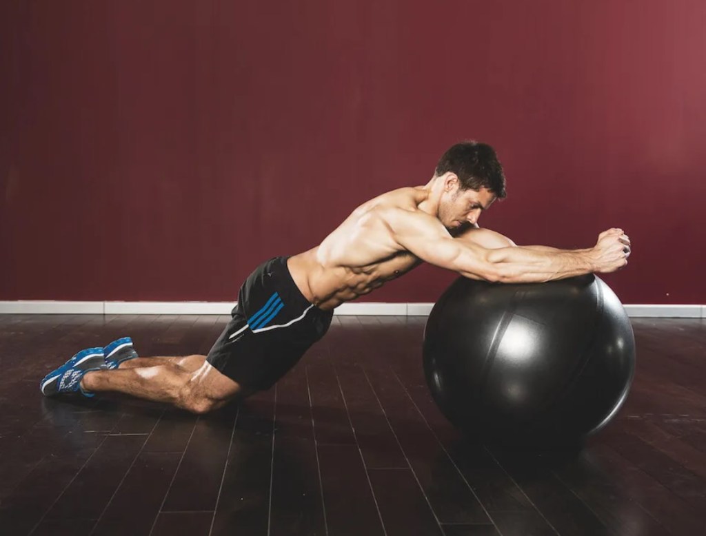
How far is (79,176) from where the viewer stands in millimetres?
5324

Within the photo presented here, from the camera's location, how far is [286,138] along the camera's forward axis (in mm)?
5441

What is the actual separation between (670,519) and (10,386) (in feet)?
9.10

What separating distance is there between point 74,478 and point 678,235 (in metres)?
5.20

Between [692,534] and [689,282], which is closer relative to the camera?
[692,534]

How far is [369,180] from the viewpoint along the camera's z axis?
5.52 meters

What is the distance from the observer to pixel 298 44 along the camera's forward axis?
17.7 feet

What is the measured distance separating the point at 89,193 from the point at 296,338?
328 centimetres

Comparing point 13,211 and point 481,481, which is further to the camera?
point 13,211

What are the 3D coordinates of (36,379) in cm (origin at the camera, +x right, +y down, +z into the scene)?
(-152, 54, 332)

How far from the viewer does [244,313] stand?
9.16 feet

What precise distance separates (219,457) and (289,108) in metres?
3.61

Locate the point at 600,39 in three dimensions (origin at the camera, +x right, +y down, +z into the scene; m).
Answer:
(2.01, -1.86, 5.61)

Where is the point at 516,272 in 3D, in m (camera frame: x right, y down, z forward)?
(0.53, 0.01, 2.23)

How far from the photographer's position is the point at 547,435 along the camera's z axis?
226 cm

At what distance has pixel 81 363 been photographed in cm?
309

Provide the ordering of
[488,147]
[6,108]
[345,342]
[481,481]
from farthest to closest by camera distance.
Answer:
[6,108] → [345,342] → [488,147] → [481,481]

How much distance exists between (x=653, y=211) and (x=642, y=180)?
0.90 ft

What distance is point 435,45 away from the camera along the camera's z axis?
5484mm

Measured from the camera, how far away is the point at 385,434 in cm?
262

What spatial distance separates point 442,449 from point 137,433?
3.72 feet

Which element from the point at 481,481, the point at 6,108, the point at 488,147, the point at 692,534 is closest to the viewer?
the point at 692,534

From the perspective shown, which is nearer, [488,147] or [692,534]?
[692,534]
